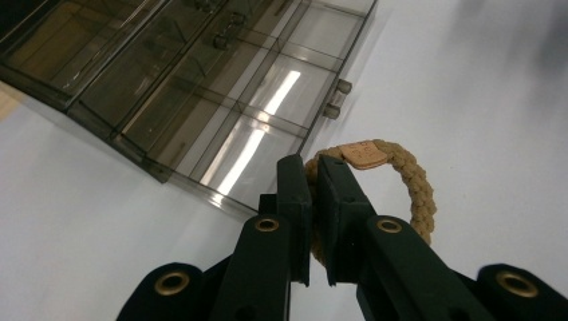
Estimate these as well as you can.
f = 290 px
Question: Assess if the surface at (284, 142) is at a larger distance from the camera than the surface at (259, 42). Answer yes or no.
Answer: no

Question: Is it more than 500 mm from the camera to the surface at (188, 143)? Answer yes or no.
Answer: no

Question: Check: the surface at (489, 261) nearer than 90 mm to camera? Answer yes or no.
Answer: no

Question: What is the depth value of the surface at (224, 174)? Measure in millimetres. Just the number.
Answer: 233

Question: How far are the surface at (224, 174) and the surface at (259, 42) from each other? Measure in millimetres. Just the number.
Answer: 137

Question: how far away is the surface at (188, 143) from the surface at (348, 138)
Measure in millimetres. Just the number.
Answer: 131

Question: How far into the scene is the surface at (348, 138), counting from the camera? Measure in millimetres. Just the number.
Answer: 237

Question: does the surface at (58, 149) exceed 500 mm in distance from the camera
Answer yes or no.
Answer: no

